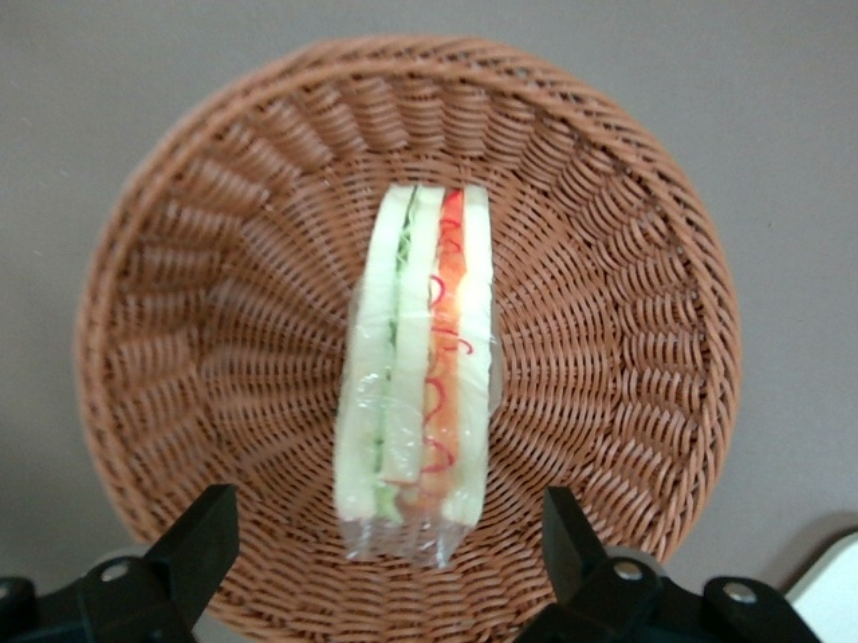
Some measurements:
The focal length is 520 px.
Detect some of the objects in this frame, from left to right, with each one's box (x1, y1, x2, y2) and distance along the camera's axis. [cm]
brown wicker basket: [78, 36, 740, 642]; 26.2 cm
wrapped sandwich: [335, 186, 493, 567]; 16.9 cm

